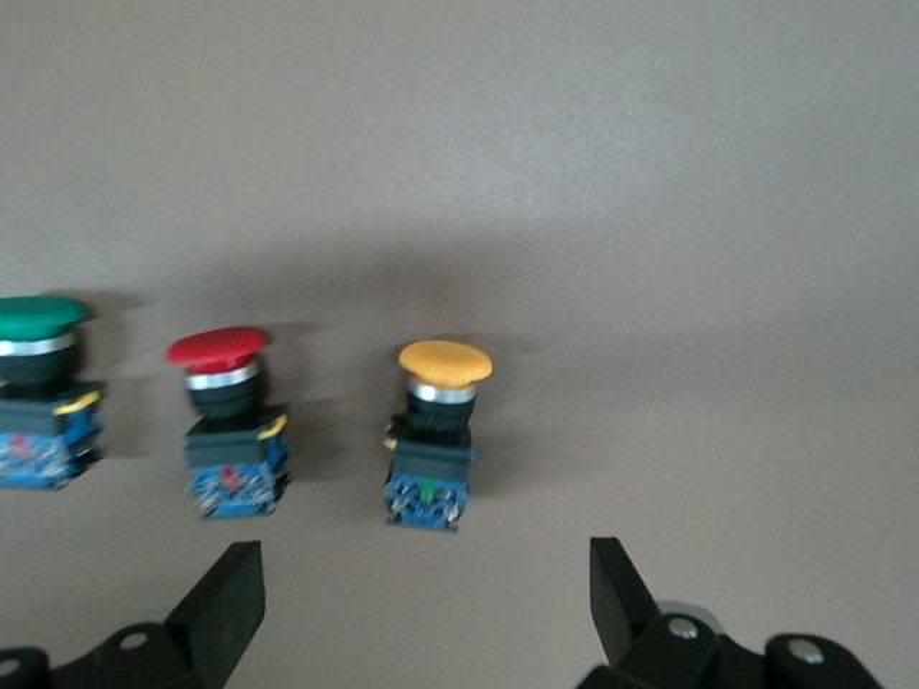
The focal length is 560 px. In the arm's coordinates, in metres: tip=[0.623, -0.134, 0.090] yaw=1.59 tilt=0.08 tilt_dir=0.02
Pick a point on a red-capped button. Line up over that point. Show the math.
Red-capped button: at (221, 350)
Going straight down, the gripper lands at: (435, 452)
Error right in the image ≈ -0.086 m
Error up in the image ≈ 0.045 m
Image right, in the arm's axes = (cos(yaw), sin(yaw)) = (cos(1.59), sin(1.59)) = (-0.019, 1.000)
Image up, in the arm's axes = (-sin(yaw), cos(yaw)) = (-1.000, -0.019)
Move = error right · image right + error up · image up = -0.086 · (-0.019, 1.000) + 0.045 · (-1.000, -0.019) = (-0.043, -0.087) m
New position = tip + move = (0.623, -0.134) + (-0.043, -0.087) = (0.580, -0.221) m
Length of the move = √((-0.043)² + (-0.087)²) = 0.097 m
Already lined up (within 0.02 m)? 0.097 ≥ 0.02, so no
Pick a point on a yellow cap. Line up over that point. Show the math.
Yellow cap: at (448, 365)
Going straight down, the gripper lands at: (435, 452)
Error right in the image ≈ 0.007 m
Error up in the image ≈ 0.038 m
Image right, in the arm's axes = (cos(yaw), sin(yaw)) = (cos(1.59), sin(1.59)) = (-0.019, 1.000)
Image up, in the arm's axes = (-sin(yaw), cos(yaw)) = (-1.000, -0.019)
Move = error right · image right + error up · image up = 0.007 · (-0.019, 1.000) + 0.038 · (-1.000, -0.019) = (-0.038, 0.006) m
New position = tip + move = (0.623, -0.134) + (-0.038, 0.006) = (0.585, -0.128) m
Length of the move = √((-0.038)² + 0.006²) = 0.038 m
Already lined up (within 0.02 m)? 0.038 ≥ 0.02, so no
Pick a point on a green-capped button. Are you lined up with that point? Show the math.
Green-capped button: at (30, 319)
Going straight down, the gripper lands at: (435, 452)
Error right in the image ≈ -0.163 m
Error up in the image ≈ 0.059 m
Image right, in the arm's axes = (cos(yaw), sin(yaw)) = (cos(1.59), sin(1.59)) = (-0.019, 1.000)
Image up, in the arm's axes = (-sin(yaw), cos(yaw)) = (-1.000, -0.019)
Move = error right · image right + error up · image up = -0.163 · (-0.019, 1.000) + 0.059 · (-1.000, -0.019) = (-0.056, -0.164) m
New position = tip + move = (0.623, -0.134) + (-0.056, -0.164) = (0.567, -0.298) m
Length of the move = √((-0.056)² + (-0.164)²) = 0.173 m
Lined up (within 0.02 m)? 0.173 ≥ 0.02, so no
